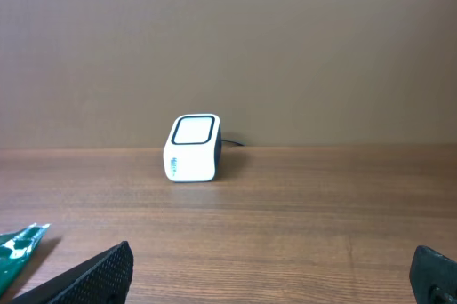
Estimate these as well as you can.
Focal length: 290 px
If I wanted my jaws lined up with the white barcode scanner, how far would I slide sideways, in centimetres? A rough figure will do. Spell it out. Left by fourteen centimetres.
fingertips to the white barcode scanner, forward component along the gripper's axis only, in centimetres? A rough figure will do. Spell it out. Thirty-eight centimetres.
